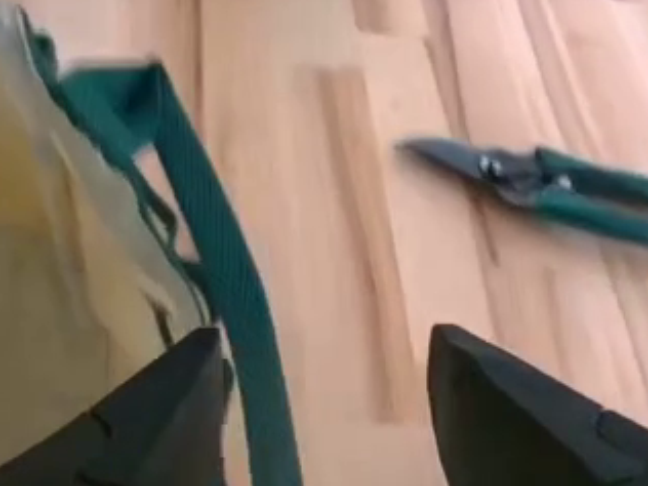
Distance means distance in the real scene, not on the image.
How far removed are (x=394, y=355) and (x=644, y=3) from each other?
332mm

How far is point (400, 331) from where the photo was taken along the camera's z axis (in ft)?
1.026

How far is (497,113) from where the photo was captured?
393 millimetres

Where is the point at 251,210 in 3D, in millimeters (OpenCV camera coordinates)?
(-36, -16, 325)

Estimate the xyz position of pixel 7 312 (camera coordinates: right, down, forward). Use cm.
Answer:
(-13.0, 2.9, 26.2)

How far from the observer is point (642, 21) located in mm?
463

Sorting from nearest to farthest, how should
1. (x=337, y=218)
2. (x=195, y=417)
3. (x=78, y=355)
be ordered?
(x=195, y=417) → (x=78, y=355) → (x=337, y=218)

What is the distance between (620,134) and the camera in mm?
407

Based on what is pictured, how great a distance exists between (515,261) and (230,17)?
210 millimetres

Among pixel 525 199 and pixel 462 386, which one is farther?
pixel 525 199

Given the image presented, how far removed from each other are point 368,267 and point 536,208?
9.6cm

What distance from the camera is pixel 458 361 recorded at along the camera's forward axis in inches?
3.68

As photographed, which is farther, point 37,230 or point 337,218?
point 337,218

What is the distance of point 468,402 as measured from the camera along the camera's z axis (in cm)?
9.1

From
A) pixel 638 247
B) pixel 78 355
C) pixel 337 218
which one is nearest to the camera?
pixel 78 355

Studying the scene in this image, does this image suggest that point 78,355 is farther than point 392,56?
No

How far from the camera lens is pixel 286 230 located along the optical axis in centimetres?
32.5

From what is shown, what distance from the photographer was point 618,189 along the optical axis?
36.4 cm

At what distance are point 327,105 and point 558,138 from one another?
13.7cm

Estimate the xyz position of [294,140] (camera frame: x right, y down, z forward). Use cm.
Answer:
(-1.6, -5.4, 35.2)

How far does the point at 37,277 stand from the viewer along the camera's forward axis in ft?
0.883

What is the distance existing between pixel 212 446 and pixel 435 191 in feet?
0.919

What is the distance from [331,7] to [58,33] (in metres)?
0.161
